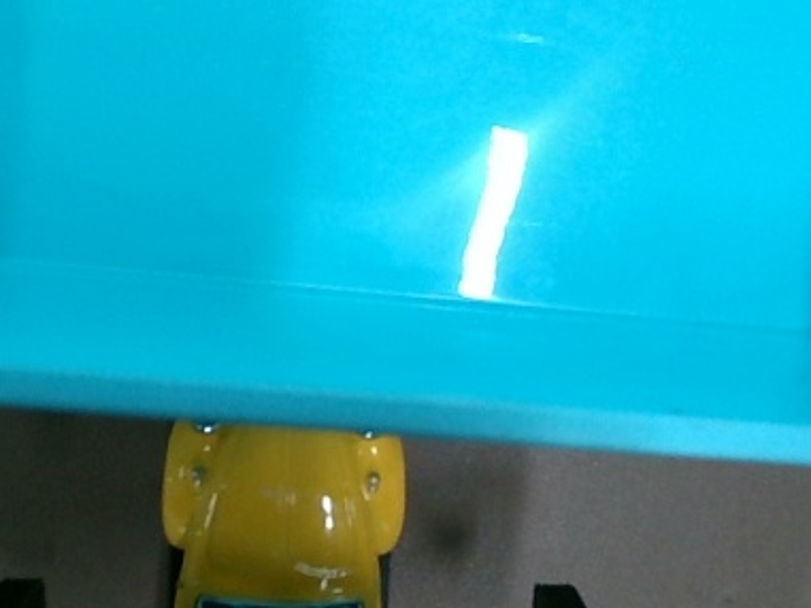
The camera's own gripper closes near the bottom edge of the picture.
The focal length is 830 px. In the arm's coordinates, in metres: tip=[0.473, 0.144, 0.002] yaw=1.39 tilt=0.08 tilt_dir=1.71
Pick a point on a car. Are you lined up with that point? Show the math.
Car: pixel (282, 560)
Going straight down, the gripper lands at: (291, 601)
Gap right in the picture ≈ -0.002 m
Gap up in the picture ≈ 0.015 m
Picture right, in the arm's axes = (cos(yaw), sin(yaw)) = (cos(1.39), sin(1.39)) = (0.180, 0.984)
Picture up, in the arm's axes = (-sin(yaw), cos(yaw)) = (-0.984, 0.180)
Move = gap right × picture right + gap up × picture up = -0.002 × (0.180, 0.984) + 0.015 × (-0.984, 0.180) = (-0.015, 0.001) m
New position = tip + move = (0.473, 0.144) + (-0.015, 0.001) = (0.458, 0.145) m
Distance to move = √((-0.015)² + 0.001²) = 0.015 m
Lined up (within 0.02 m)? 0.015 < 0.02, so yes
